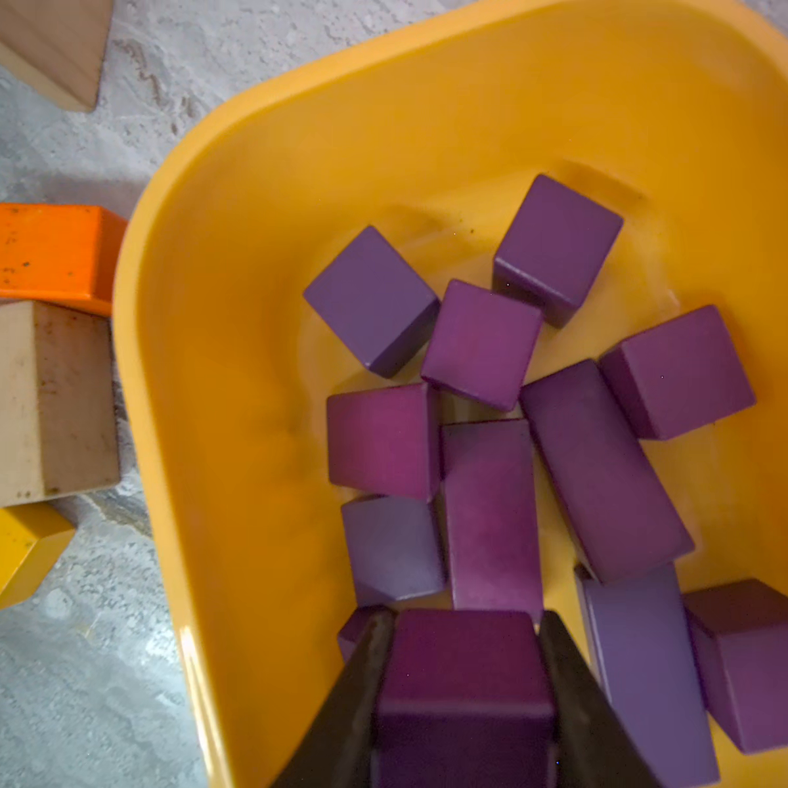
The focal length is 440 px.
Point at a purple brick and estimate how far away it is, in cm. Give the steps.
Location: (630, 534)
Edge pixels: (557, 494), (643, 451)
Apparent size = √((643 − 557)² + (494 − 451)²) = 96 px
Physical size ≈ 2.9 cm
Distance = focal length × physical size / apparent size = 440 × 2.9 / 96 = 13.3 cm
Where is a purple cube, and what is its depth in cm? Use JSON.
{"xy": [762, 652], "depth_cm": 11.8}
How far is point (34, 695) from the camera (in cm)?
16.2
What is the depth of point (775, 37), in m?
0.10
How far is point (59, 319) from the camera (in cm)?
14.9
